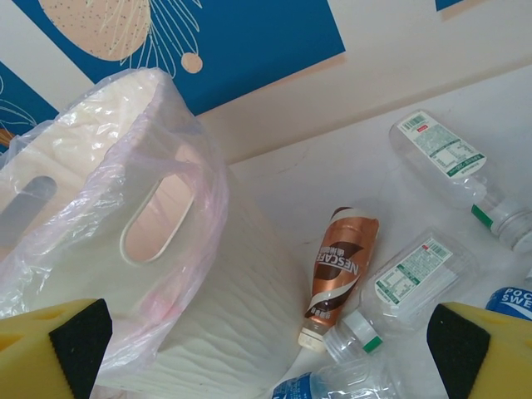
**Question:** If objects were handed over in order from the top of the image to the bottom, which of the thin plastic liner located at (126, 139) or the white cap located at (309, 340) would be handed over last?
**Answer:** the white cap

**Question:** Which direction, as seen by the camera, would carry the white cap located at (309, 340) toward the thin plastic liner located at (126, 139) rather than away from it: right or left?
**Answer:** left

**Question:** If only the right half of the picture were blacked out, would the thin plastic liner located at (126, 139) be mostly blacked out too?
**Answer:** no

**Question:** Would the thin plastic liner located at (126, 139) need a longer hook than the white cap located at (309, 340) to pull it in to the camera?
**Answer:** no

